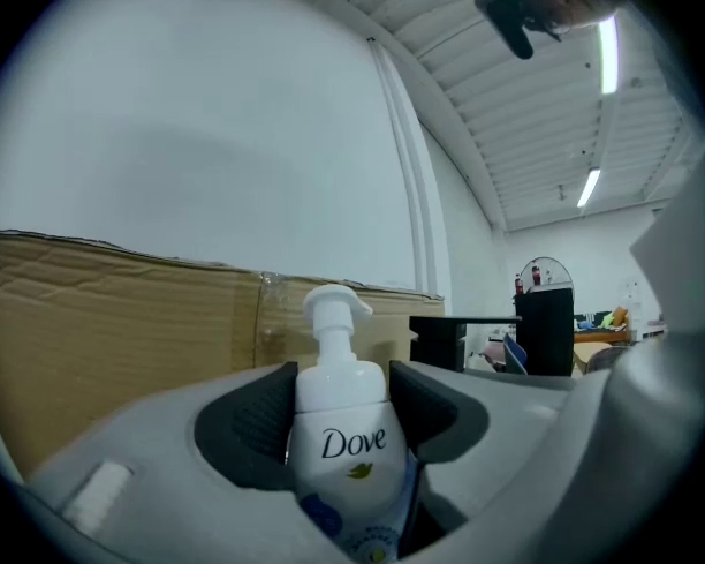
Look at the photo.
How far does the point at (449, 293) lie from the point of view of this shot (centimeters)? 36.5 centimeters
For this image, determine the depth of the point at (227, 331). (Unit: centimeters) 10.2 centimeters
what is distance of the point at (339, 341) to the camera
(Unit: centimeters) 10.5 centimeters
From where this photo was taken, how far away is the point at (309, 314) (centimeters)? 11.9 centimeters
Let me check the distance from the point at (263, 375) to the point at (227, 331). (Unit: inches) 1.8 inches
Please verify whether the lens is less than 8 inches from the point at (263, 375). yes
